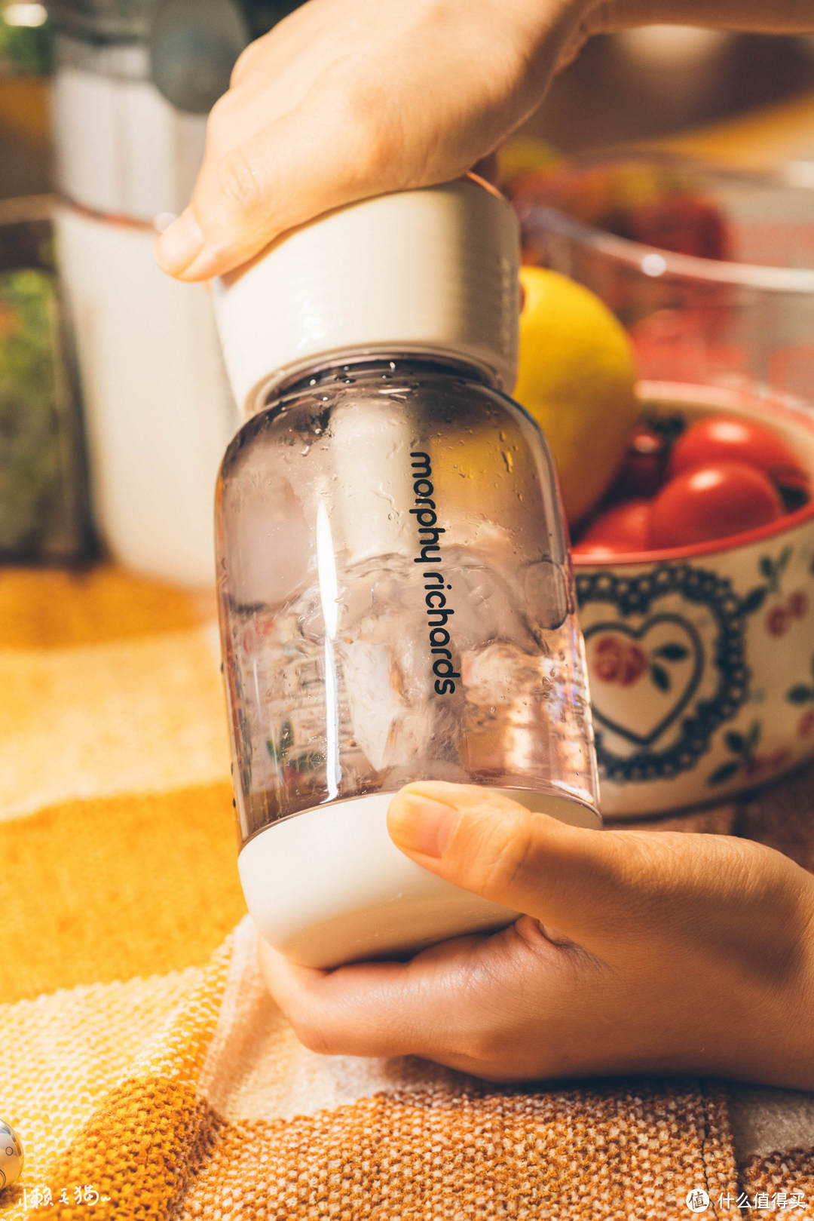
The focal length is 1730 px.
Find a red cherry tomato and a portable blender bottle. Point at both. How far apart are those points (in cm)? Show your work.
Red cherry tomato: pixel (713, 504), depth ~ 46.7 cm
Portable blender bottle: pixel (387, 568), depth ~ 36.2 cm
Offset in the image plane ~ 8.9 cm
Depth offset = 46.7 - 36.2 = 10.5 cm
Distance = sqrt(offset in the image plane**2 + depth offset**2) = sqrt(8.9**2 + 10.5**2) = 13.8 cm
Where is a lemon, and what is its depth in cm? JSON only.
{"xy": [575, 382], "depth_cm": 48.7}
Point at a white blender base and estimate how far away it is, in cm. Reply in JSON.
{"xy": [362, 884], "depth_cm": 34.1}
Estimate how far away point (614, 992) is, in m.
0.36
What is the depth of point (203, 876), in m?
0.48
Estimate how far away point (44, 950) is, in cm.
44.5
